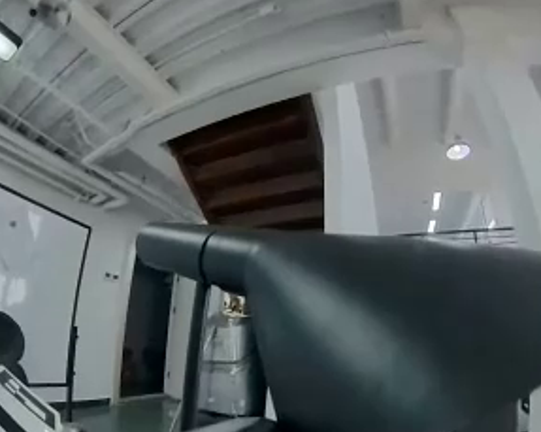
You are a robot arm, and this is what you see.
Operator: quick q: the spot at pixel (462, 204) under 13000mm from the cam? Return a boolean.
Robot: true
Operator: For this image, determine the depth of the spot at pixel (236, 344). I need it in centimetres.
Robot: 218.8cm
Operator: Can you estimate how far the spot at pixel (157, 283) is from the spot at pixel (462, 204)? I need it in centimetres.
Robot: 748.1cm
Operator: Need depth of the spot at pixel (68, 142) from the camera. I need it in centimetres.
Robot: 262.3cm
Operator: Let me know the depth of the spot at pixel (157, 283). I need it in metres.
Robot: 3.820m
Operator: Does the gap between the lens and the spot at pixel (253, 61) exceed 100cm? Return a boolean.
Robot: true
